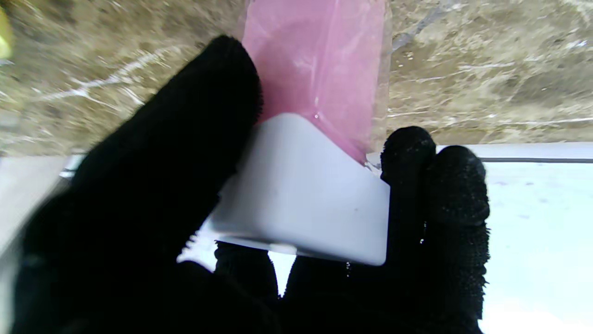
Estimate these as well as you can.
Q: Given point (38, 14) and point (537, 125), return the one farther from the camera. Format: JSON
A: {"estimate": "point (537, 125)"}
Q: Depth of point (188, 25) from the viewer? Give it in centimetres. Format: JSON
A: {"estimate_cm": 22.9}
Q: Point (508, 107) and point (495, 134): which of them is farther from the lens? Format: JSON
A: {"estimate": "point (495, 134)"}
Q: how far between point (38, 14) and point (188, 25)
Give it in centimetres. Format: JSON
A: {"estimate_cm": 13.4}
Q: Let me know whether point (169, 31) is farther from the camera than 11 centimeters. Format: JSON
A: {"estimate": true}
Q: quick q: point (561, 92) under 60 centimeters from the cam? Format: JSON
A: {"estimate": true}
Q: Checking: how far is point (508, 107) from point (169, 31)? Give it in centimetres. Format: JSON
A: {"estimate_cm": 38.7}
